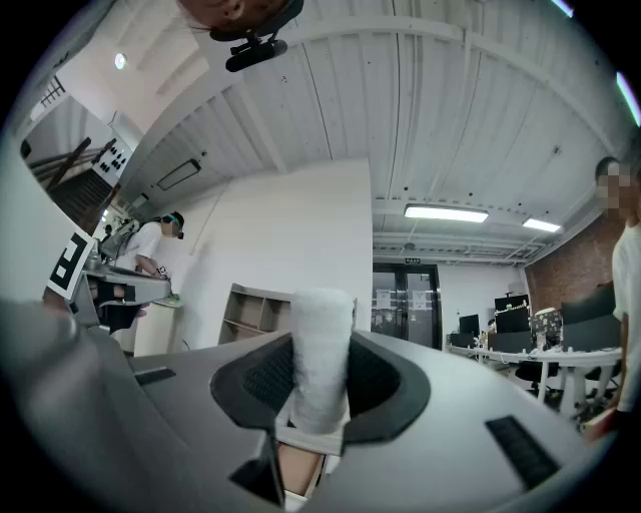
**Please tell me the depth of the spot at (300, 236) as seen from the camera. Use meters.**
1.21m

**Which lies at the greater depth: the small white fuzzy cylinder at (321, 352) or the spot at (193, 214)?**
the spot at (193, 214)

**The spot at (438, 203): more than 1.3m from the lens or not? Reply YES or NO.**
YES

**Between the spot at (267, 259) and the spot at (312, 393), what's closest to the camera?**
the spot at (312, 393)

**From the camera's point of view, which is nearer: the spot at (297, 238) or the spot at (361, 343)?**
the spot at (361, 343)

